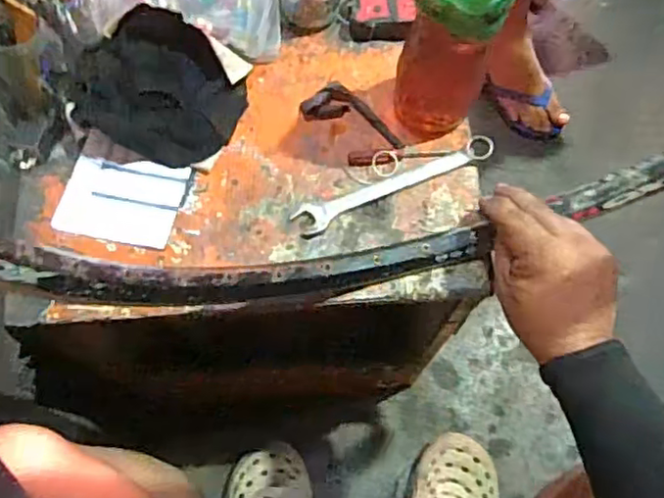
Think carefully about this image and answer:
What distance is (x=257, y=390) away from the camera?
99.0 cm

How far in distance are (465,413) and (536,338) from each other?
53.6 cm

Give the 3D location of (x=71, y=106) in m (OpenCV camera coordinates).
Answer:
(-0.247, -0.135, 0.604)

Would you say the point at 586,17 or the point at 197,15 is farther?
the point at 586,17

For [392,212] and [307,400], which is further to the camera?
[307,400]

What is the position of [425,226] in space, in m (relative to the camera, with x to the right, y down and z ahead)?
(0.088, -0.021, 0.597)

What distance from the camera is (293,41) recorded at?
2.233ft

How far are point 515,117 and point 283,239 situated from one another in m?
0.739

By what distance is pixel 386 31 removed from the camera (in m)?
0.660

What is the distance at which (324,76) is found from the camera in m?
0.665

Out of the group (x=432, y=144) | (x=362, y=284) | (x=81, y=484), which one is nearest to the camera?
(x=81, y=484)

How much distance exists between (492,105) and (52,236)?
0.862 m

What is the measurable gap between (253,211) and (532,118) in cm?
75.1

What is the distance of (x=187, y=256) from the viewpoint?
58.3 cm

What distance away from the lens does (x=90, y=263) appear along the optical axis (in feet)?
1.264

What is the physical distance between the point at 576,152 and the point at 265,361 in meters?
0.671

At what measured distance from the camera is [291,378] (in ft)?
3.288

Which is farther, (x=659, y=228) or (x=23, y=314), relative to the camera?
(x=659, y=228)

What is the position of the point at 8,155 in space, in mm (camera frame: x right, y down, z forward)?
(-302, -87, 594)

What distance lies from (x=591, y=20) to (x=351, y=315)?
843 millimetres

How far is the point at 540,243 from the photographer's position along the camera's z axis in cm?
48.4

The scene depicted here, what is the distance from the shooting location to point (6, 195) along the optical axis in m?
0.599

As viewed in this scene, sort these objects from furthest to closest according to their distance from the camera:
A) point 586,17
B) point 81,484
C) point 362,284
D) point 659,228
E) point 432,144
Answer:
point 586,17 → point 659,228 → point 432,144 → point 362,284 → point 81,484
